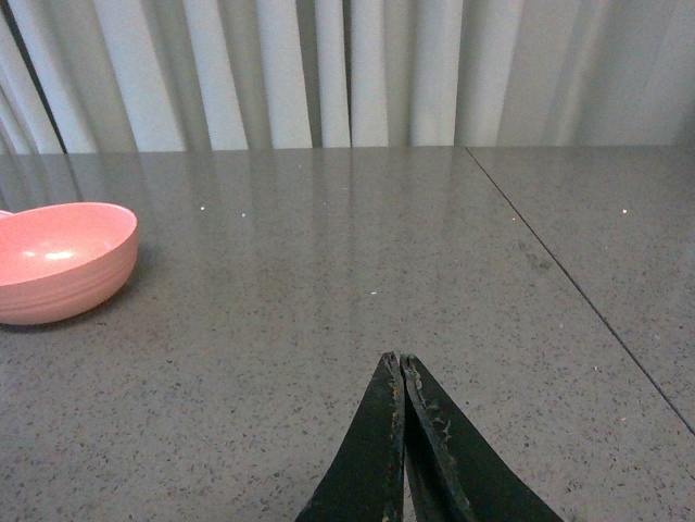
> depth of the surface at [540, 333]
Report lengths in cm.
30.7 cm
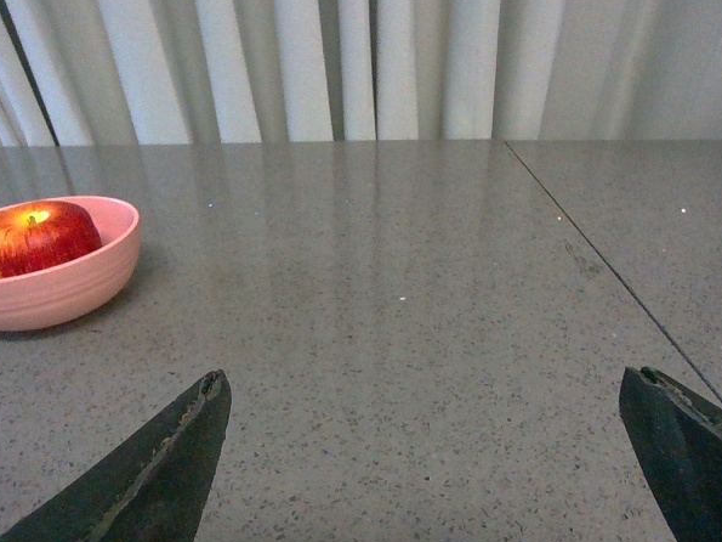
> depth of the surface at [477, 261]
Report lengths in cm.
39.4 cm
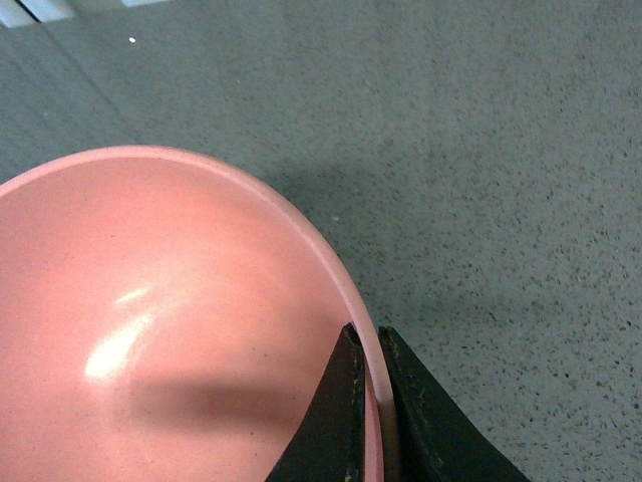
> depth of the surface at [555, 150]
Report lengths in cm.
26.2 cm
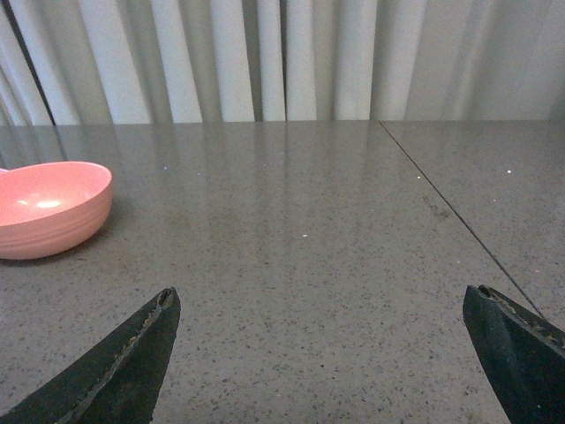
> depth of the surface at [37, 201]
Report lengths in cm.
37.0 cm
